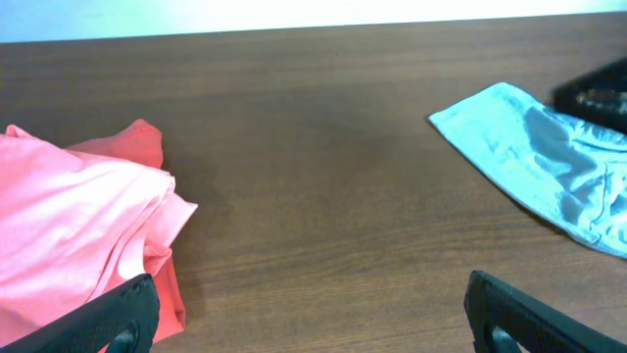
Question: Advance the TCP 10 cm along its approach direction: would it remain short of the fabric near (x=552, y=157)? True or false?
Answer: True

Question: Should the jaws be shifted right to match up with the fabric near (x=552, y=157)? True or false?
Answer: True

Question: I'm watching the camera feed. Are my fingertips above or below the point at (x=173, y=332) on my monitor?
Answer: Above

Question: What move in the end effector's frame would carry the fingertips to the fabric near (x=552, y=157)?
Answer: 30.5 cm to the right; 8.2 cm down; 30.4 cm forward

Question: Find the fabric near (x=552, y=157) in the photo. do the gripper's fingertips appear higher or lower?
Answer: Lower

